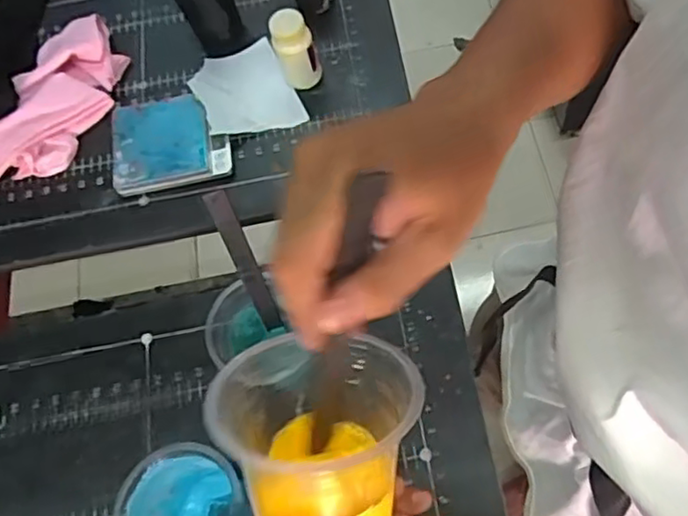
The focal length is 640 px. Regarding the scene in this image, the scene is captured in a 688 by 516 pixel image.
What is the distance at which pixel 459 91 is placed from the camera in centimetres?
30.1

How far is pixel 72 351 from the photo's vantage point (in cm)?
65.9

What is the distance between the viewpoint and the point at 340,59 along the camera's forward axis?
0.747 m

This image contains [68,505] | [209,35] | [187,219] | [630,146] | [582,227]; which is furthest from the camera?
[209,35]

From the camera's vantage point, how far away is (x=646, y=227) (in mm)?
332

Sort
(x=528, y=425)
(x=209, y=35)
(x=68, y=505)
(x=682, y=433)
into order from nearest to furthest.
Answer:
(x=682, y=433) → (x=528, y=425) → (x=68, y=505) → (x=209, y=35)

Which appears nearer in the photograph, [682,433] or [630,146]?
[682,433]

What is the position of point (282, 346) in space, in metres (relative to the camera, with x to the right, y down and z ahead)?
(-0.029, 0.042, 0.311)

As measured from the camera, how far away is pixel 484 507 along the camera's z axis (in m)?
0.555

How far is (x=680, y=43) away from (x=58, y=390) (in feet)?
1.978

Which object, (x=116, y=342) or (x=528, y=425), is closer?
(x=528, y=425)

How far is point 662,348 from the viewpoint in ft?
1.072

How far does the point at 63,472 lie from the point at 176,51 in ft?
1.558

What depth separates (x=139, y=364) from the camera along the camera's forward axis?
0.641 m

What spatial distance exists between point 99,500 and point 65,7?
599 mm

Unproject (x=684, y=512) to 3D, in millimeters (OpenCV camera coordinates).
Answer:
(183, 137, 331)

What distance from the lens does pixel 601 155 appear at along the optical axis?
0.380m

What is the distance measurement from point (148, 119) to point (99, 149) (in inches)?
2.79

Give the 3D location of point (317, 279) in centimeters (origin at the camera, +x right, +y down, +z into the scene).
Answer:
(-1.0, 0.8, 24.9)

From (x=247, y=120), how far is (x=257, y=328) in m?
0.256

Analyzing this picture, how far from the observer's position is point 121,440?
24.16 inches

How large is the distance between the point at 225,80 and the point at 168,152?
0.109 m

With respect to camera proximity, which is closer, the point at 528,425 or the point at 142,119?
the point at 528,425
